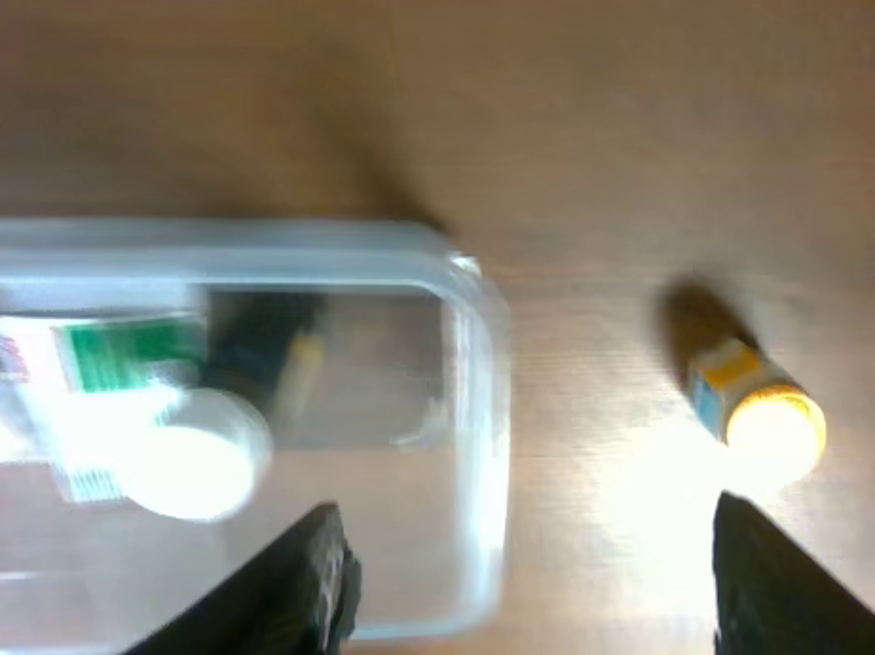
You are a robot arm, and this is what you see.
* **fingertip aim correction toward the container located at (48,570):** left: 229 millimeters; down: 173 millimeters
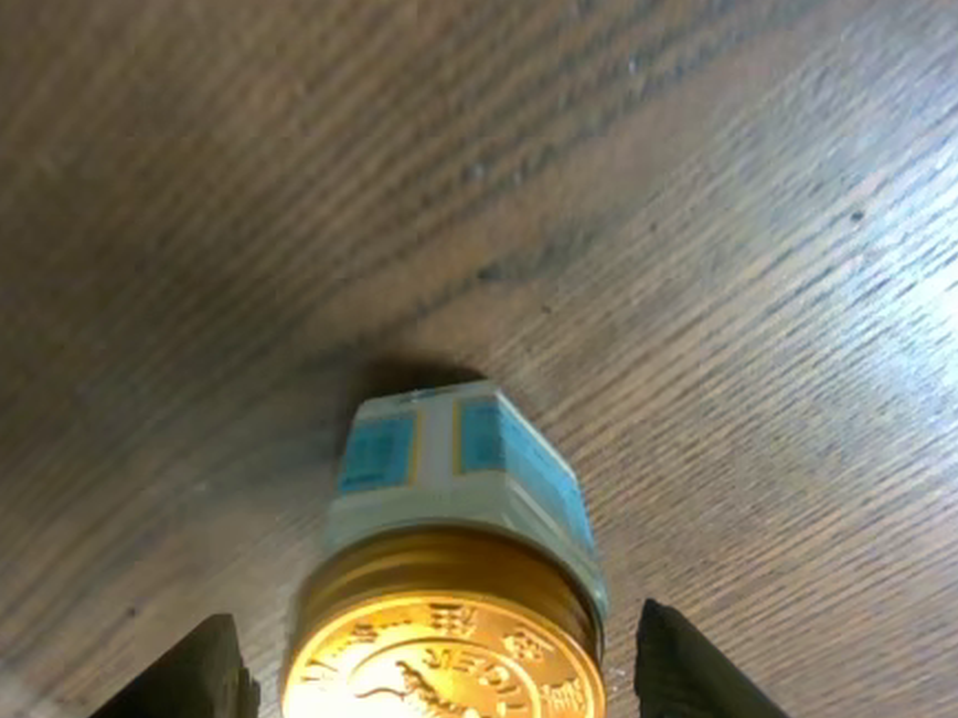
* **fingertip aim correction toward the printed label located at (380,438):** left: 5 millimeters; up: 17 millimeters
